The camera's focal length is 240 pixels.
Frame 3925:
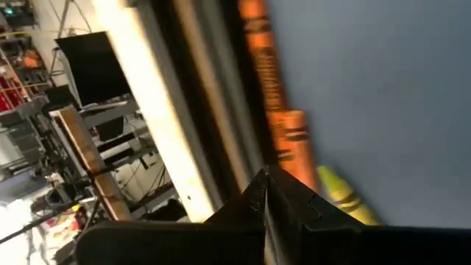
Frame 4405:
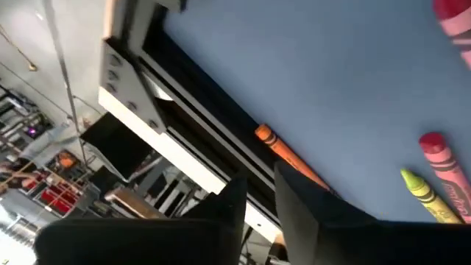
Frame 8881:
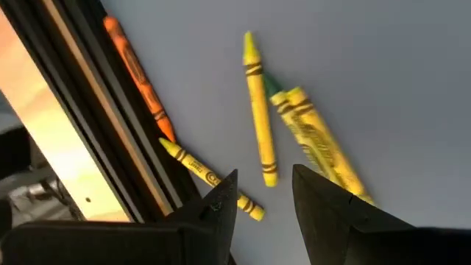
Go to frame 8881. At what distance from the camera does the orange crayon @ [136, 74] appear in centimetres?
I'd estimate 16.9 centimetres.

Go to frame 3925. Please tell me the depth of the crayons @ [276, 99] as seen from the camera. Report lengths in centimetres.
Somewhere near 11.0 centimetres.

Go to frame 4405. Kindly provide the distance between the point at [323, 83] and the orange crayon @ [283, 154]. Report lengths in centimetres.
roughly 5.9 centimetres

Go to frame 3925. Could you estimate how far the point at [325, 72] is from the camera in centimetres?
Roughly 9.3 centimetres from the viewpoint.

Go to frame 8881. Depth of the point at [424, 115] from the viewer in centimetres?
Depth: 11.6 centimetres.

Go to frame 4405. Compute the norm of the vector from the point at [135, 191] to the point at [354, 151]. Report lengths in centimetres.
About 136.6 centimetres, straight-line.

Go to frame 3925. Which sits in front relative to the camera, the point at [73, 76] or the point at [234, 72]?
Pretty sure it's the point at [234, 72].

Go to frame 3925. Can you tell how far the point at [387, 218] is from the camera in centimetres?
About 10.1 centimetres.

